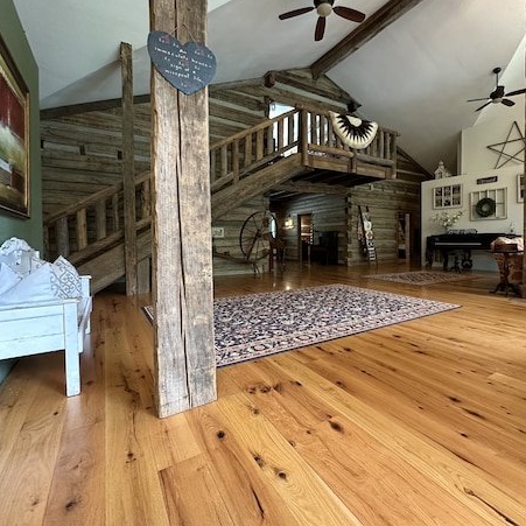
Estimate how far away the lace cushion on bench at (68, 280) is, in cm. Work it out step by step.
Opposite edges: (62, 256), (62, 299)
True size ≈ 26.2 cm
Size in pixels = 299 - 256 = 43 px
Focal length ≈ 310 px
Distance from the camera = focal length * true size / size in pixels = 310 * 26.2 / 43 = 188.9 cm
